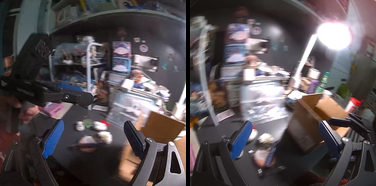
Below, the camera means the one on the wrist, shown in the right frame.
Q1. Is the box located at (307, 121) nearer the camera than the bright lamp located at (333, 36), or is it the reverse? Answer in a sentence.
A1. The box is closer.

Q2. Is the spot at (308, 134) nearer to the camera than the spot at (268, 41), or the other way round? Answer in a sentence.
A2. That's the spot at (308, 134).

Q3. In this picture, how far from the camera is the red-lidded canister located at (353, 104)? (Unit: mm) No need to be exact. Answer in a sentence.
A3. Its depth is about 433 millimetres.

Q4. Which is the closer of the two, the spot at (240, 124) or the spot at (296, 75)? Answer in a sentence.
A4. The spot at (240, 124) is the nearer one.

Q5. is the spot at (231, 66) further away than 200 millimetres from cam
A5. Yes

Q6. Report the depth value at the spot at (307, 103). (Unit: mm) No need to be exact. Tell me briefly.
A6. 336 millimetres, roughly.

